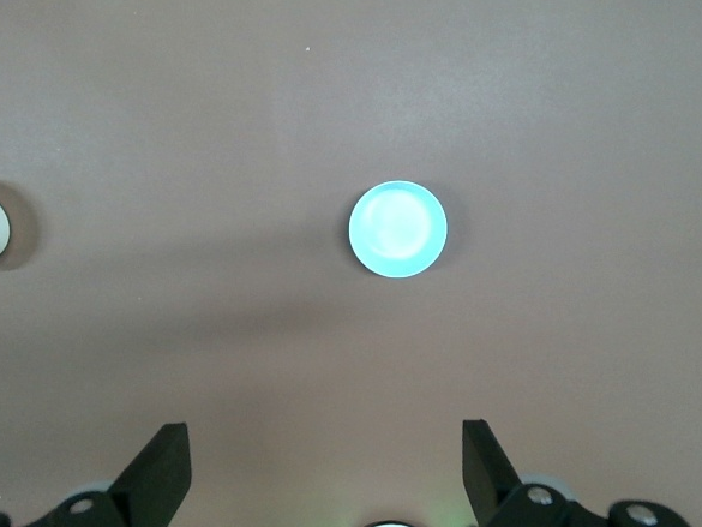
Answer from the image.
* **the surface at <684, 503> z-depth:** 69.0 centimetres
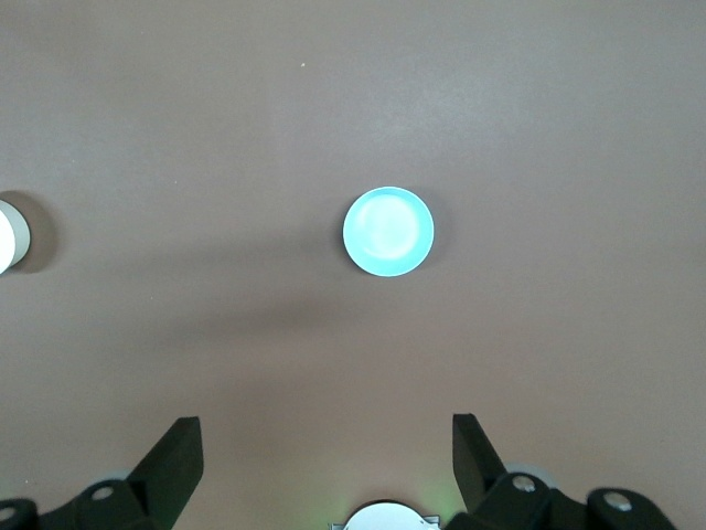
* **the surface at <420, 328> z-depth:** 63.9 centimetres
